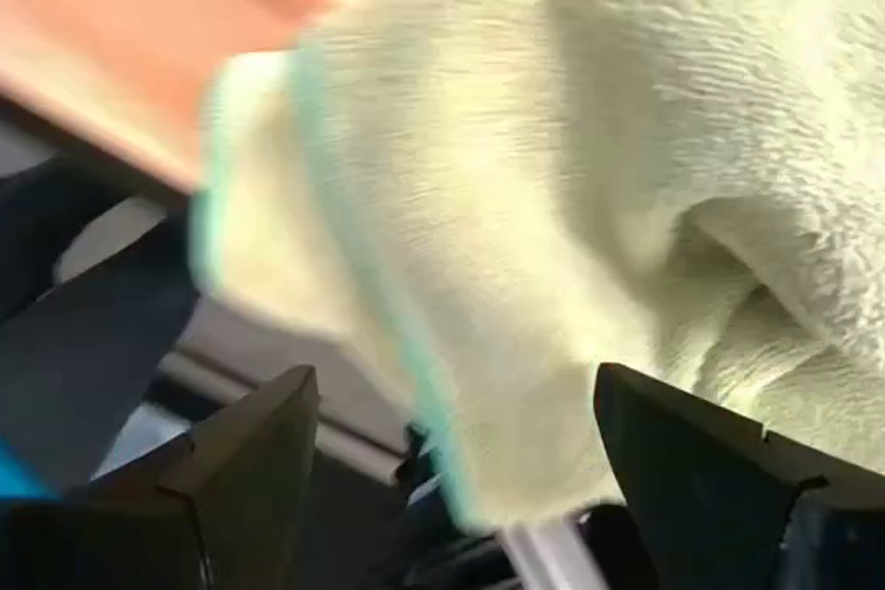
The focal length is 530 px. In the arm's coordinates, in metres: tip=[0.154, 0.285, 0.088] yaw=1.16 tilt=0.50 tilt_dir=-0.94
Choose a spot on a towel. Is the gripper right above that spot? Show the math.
Towel: at (546, 187)
Where the gripper would land: (485, 299)
Gap right in the image ≈ 0.009 m
Gap up in the image ≈ 0.022 m
Image right, in the arm's axes = (cos(yaw), sin(yaw)) = (cos(1.16), sin(1.16)) = (0.399, 0.917)
Image up, in the arm's axes = (-sin(yaw), cos(yaw)) = (-0.917, 0.399)
Move = gap right · image right + gap up · image up = 0.009 · (0.399, 0.917) + 0.022 · (-0.917, 0.399) = (-0.017, 0.017) m
Target = tip + move = (0.154, 0.285) + (-0.017, 0.017) = (0.137, 0.302) m
Length of the move = √((-0.017)² + 0.017²) = 0.024 m
Lined up (within 0.02 m)? 0.024 ≥ 0.02, so no
